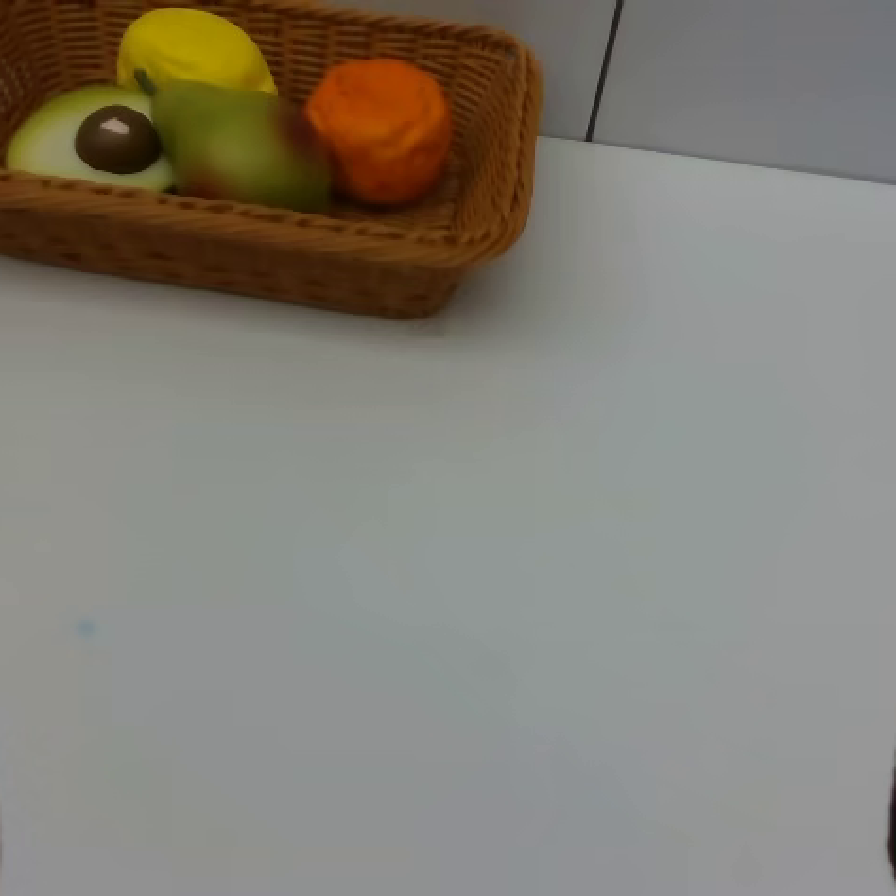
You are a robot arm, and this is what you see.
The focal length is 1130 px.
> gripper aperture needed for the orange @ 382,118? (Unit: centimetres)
6.5
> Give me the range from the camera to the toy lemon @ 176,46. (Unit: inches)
22.0
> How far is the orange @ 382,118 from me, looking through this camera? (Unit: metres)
0.547
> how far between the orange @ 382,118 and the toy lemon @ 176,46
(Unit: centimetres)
10.8
